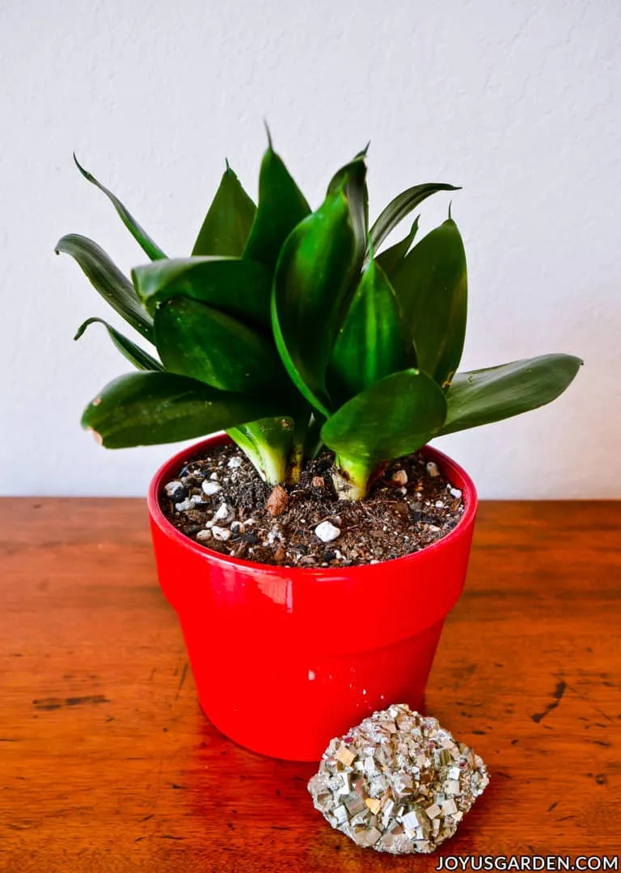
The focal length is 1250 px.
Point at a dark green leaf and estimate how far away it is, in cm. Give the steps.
Pixel: (318, 284)
Edge pixels: (298, 388), (352, 162)
Apparent span = √((352 - 298)² + (388 - 162)²) = 232 px
Real span ≈ 9.6 cm
Depth = focal length · real span / apparent span = 1250 · 9.6 / 232 = 51.7 cm
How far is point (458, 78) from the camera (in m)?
0.758
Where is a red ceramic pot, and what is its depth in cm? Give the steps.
Pixel: (306, 629)
Edge pixels: (185, 635), (445, 616)
Apparent span = √((445 - 185)² + (635 - 616)²) = 261 px
Real span ≈ 11.9 cm
Depth = focal length · real span / apparent span = 1250 · 11.9 / 261 = 57.0 cm
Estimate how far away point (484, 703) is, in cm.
63.8
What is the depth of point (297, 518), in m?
0.584
